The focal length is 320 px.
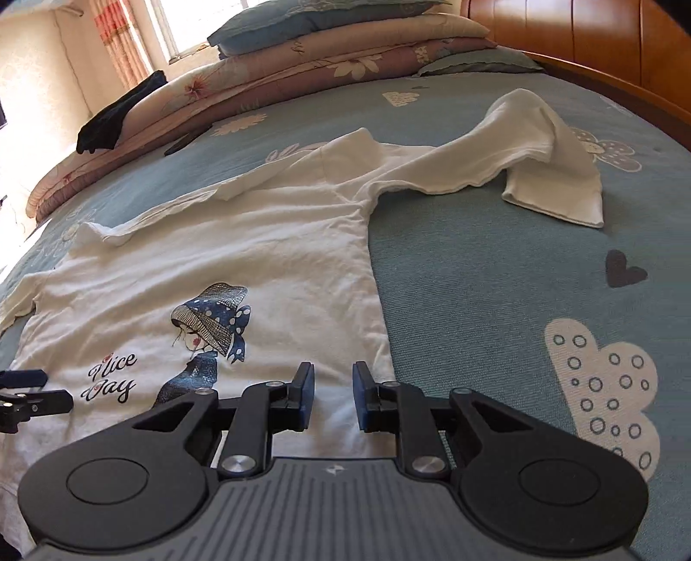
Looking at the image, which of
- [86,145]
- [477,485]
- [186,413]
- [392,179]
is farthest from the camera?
[86,145]

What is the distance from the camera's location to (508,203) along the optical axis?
9.21 inches

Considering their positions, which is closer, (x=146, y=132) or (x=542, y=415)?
(x=542, y=415)

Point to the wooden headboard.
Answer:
[605,39]

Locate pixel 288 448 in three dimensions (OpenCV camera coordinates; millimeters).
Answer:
(-23, 75, 145)

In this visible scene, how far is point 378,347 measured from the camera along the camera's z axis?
16.9 centimetres

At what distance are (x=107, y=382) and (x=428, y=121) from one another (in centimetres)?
49.4

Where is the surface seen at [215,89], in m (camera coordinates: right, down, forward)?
(-0.360, -0.619, 0.769)

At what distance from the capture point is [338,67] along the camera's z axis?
0.75 meters

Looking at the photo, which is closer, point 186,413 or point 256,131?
point 186,413

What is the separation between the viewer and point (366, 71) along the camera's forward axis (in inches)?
29.80

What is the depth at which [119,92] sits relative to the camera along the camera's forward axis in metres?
1.82

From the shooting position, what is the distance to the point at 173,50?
1773mm

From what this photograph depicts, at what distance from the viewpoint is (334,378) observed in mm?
164

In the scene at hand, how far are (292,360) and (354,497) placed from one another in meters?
0.13

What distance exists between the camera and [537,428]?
6.1cm

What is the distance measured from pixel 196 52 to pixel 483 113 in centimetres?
249.4

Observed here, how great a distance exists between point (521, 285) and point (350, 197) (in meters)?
0.17
